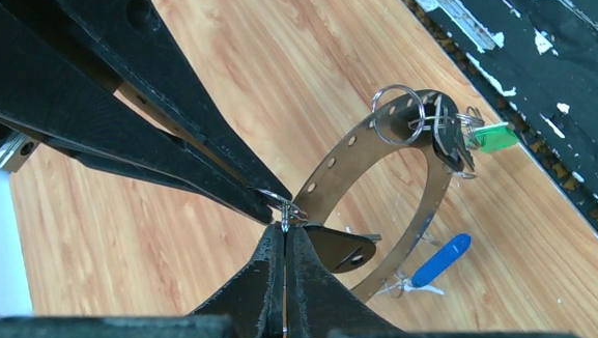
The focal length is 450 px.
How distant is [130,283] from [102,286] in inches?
2.68

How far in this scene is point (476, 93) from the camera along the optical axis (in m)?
0.307

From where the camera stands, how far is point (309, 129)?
39.2 cm

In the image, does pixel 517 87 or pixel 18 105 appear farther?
pixel 517 87

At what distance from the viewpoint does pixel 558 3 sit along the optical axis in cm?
28.0

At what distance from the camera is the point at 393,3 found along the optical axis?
35.5 cm

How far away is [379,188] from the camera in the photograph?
344 mm

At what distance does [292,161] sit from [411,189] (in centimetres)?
11.5

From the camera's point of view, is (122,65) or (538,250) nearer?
(122,65)

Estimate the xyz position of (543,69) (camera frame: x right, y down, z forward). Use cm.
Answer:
(15.3, -6.2, 28.3)

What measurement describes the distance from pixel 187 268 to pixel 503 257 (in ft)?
1.042

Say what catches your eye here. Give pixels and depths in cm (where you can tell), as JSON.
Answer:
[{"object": "blue key", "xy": [442, 260], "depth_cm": 30.4}, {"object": "green key", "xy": [493, 136]}, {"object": "keyring", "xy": [424, 202]}, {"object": "black key", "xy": [343, 247], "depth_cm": 17.6}]

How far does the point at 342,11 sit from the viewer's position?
38.5 cm

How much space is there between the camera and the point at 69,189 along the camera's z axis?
0.660m

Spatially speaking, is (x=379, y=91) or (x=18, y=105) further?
(x=379, y=91)

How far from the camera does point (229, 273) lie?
435 mm

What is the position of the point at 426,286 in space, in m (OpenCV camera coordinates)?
(0.089, 0.083, 0.313)

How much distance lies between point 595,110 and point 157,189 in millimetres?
430
